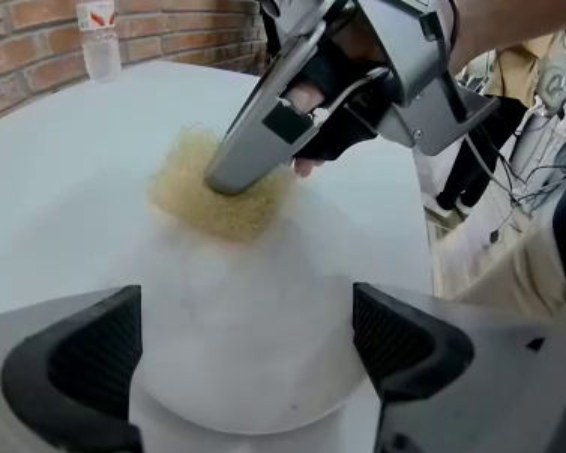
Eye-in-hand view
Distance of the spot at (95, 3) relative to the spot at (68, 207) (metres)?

0.376 metres

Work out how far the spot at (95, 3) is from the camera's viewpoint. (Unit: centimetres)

17.9 centimetres

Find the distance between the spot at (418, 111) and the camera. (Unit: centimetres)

11.4 centimetres

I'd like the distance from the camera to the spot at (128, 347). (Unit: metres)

0.053 metres

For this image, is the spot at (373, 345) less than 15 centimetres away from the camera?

yes

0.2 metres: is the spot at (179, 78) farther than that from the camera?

yes

